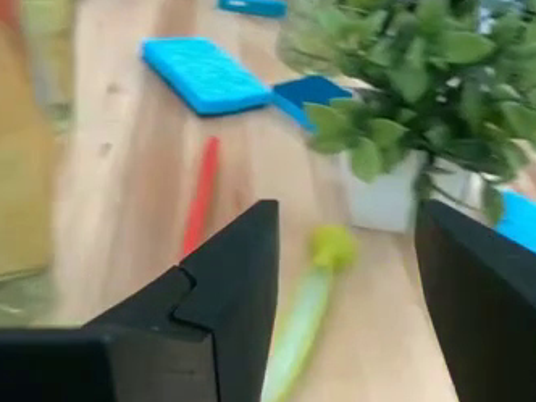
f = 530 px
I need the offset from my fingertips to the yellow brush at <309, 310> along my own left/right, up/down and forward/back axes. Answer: 0.3 inches left, 4.4 inches down, 4.5 inches forward
